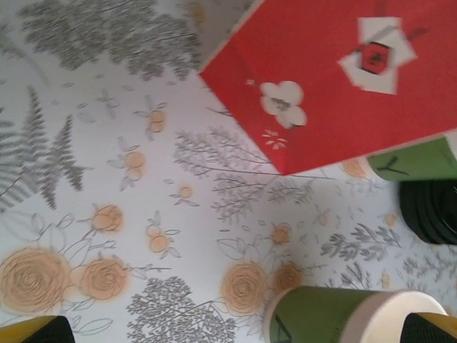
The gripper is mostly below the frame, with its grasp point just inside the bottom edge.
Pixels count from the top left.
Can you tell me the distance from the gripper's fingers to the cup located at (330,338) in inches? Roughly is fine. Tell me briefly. roughly 5 inches
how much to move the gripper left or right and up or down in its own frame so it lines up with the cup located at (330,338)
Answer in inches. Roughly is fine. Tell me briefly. It's 2 inches to the right and 3 inches down.
